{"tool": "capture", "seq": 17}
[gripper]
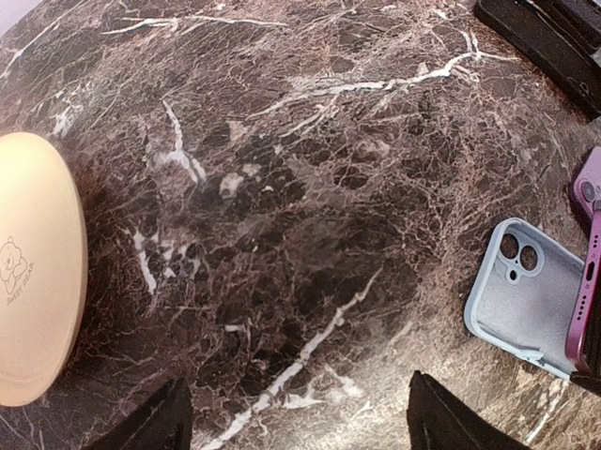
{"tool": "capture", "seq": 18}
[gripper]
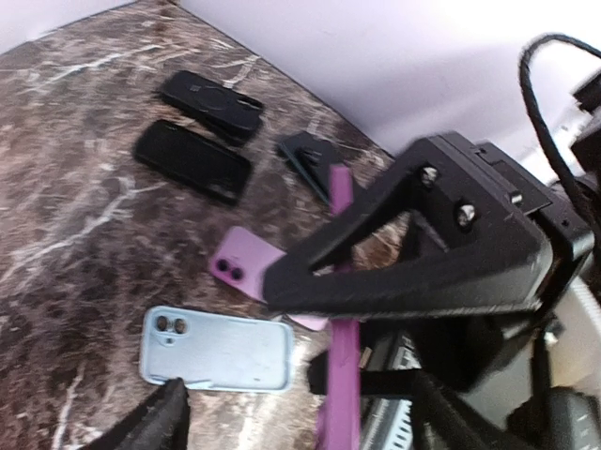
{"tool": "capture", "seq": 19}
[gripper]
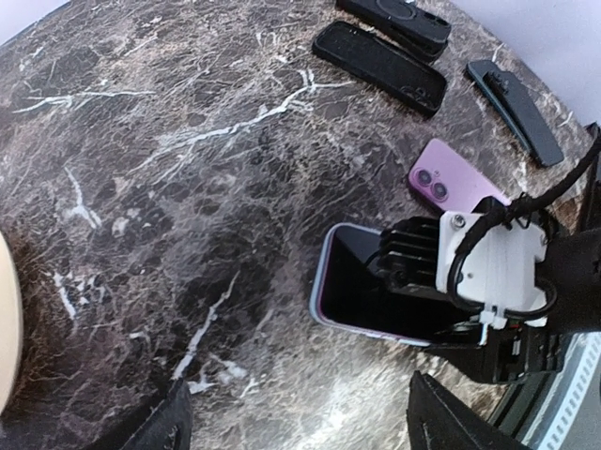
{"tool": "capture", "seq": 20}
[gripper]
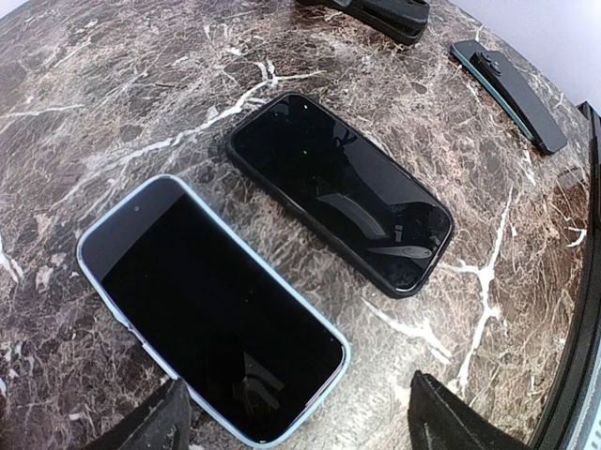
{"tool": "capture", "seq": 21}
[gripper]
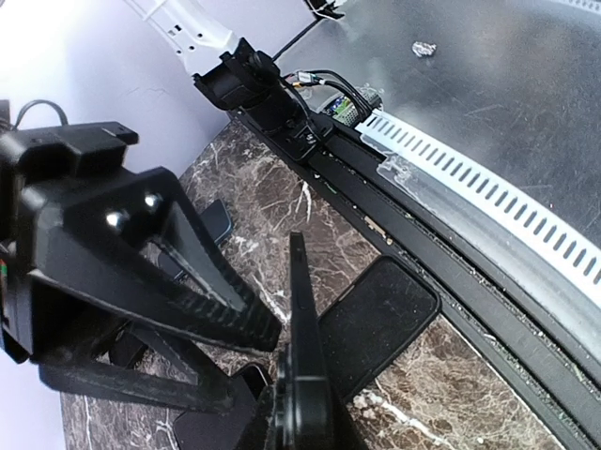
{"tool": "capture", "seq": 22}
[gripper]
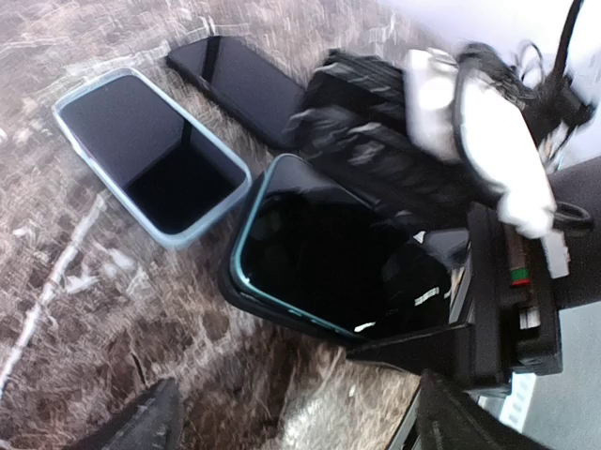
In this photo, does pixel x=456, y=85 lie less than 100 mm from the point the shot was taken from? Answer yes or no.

Yes

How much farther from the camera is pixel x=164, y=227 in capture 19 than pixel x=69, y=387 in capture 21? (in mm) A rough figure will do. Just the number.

133

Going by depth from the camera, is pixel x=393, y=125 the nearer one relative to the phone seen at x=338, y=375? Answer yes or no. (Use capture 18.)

No

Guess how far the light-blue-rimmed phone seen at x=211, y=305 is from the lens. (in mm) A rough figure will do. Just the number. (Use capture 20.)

154

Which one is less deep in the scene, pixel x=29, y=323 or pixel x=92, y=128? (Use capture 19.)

pixel x=29, y=323

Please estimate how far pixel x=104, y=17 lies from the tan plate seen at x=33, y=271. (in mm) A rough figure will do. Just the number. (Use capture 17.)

239

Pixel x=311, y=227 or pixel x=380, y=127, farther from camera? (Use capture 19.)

pixel x=380, y=127

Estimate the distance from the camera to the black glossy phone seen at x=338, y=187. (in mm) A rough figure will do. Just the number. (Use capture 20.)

195

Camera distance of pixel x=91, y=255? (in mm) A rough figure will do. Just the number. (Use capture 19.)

210

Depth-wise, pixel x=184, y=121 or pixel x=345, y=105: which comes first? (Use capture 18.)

pixel x=184, y=121

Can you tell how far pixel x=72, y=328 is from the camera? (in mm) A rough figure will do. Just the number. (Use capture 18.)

245

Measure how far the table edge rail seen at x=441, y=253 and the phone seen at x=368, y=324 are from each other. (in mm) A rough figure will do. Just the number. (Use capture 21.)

86

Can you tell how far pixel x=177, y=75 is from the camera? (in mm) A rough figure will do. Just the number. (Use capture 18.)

422

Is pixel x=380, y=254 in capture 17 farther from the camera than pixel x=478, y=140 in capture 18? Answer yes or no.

No

